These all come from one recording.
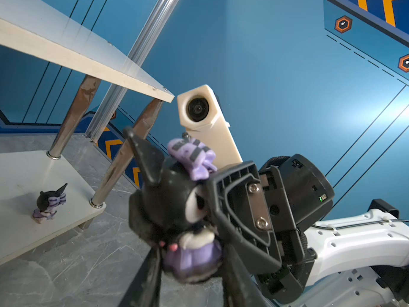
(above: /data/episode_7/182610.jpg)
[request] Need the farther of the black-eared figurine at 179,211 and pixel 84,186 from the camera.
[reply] pixel 84,186
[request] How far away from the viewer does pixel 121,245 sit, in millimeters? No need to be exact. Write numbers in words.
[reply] four hundred eighty-nine millimetres
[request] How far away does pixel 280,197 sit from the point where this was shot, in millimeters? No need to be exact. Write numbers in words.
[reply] one hundred fifty millimetres
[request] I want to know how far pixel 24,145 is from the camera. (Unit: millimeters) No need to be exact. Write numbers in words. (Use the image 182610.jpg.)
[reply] five hundred eleven millimetres
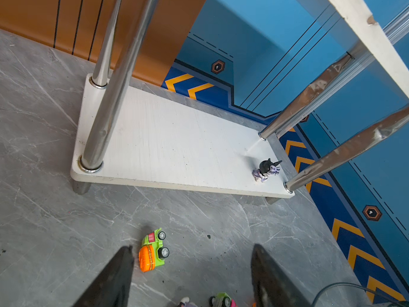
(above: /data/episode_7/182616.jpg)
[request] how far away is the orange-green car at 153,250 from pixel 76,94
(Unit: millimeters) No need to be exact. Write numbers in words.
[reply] three hundred twelve millimetres
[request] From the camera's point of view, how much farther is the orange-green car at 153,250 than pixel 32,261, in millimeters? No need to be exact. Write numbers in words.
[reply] sixty-three millimetres
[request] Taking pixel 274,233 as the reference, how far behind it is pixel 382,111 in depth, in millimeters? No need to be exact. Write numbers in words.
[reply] one hundred seventy-two millimetres
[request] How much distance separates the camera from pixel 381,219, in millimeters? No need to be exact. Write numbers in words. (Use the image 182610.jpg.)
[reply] three hundred forty-one millimetres
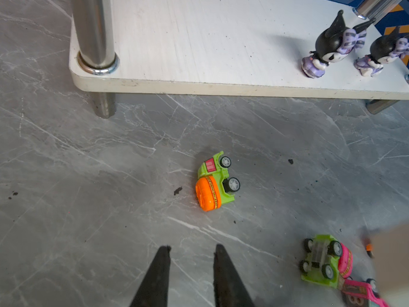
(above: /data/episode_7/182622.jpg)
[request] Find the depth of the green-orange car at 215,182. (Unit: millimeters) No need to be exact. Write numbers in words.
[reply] one hundred ninety-two millimetres
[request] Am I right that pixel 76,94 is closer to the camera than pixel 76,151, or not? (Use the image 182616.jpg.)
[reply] no
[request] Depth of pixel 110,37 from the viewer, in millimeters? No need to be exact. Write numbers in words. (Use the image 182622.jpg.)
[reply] one hundred thirty-eight millimetres
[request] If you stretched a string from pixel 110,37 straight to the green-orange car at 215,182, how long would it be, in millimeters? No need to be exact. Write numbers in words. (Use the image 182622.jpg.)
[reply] one hundred forty-one millimetres
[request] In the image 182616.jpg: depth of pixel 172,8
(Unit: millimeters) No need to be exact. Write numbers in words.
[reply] four hundred forty-five millimetres
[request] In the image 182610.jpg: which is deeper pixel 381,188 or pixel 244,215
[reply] pixel 381,188
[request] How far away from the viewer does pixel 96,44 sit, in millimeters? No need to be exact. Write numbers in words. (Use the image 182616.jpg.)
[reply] four hundred fifty-eight millimetres
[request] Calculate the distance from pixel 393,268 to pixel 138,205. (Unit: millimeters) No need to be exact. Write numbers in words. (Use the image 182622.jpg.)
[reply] one hundred sixty-eight millimetres
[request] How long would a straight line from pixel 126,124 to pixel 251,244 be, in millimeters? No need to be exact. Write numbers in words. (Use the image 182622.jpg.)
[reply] one hundred seventy-four millimetres
